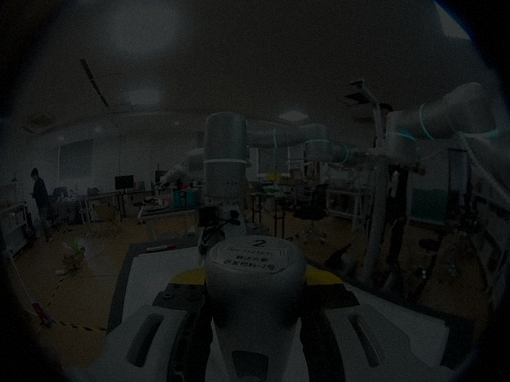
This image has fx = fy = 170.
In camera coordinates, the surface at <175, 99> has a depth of 2.68 metres.
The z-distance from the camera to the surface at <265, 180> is 5.22 metres.
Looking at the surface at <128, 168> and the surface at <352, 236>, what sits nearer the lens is the surface at <352, 236>.
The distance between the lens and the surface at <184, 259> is 0.56 metres.
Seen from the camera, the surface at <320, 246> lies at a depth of 2.29 metres.
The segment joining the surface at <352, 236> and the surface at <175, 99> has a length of 4.23 metres.
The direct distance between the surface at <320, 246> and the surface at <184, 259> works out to 2.16 metres.
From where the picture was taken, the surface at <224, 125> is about 0.33 metres away.
